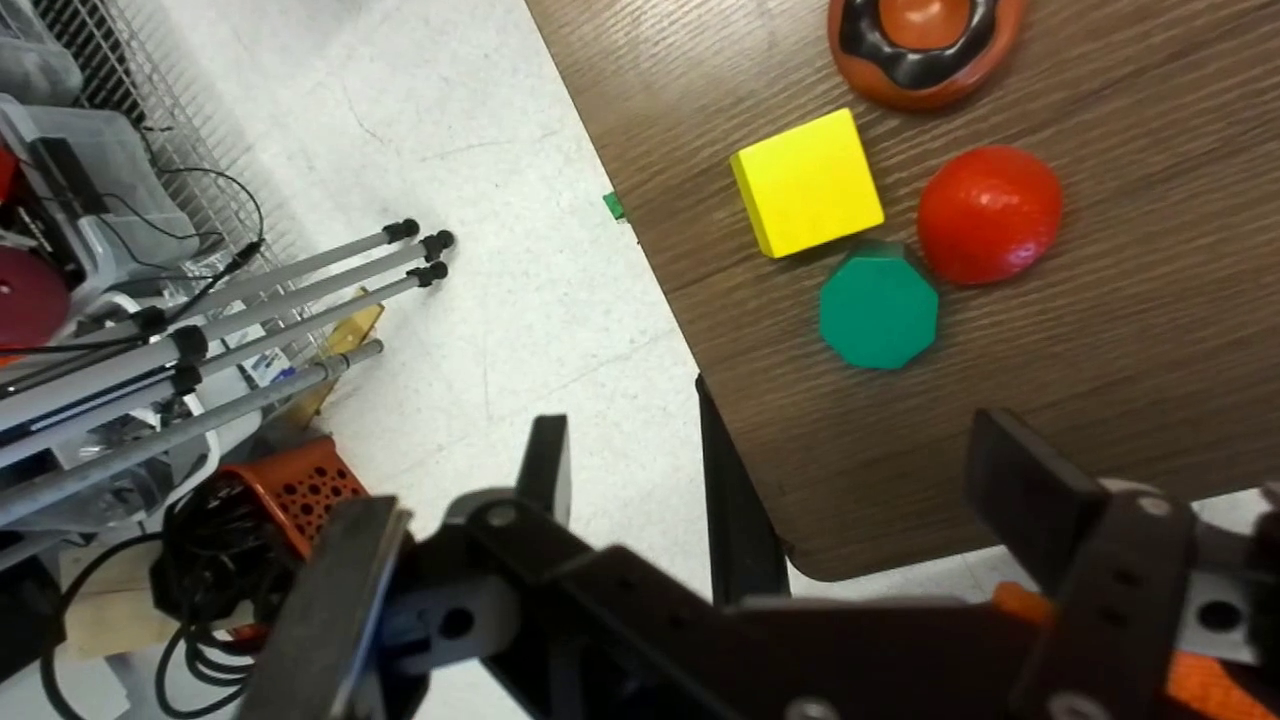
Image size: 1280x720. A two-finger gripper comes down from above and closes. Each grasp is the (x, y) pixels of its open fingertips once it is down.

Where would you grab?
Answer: [[866, 373], [890, 211]]

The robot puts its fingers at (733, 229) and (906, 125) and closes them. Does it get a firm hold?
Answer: Yes

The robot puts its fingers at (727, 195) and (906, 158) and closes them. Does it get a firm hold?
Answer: Yes

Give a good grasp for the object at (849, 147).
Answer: [[736, 212], [901, 149]]

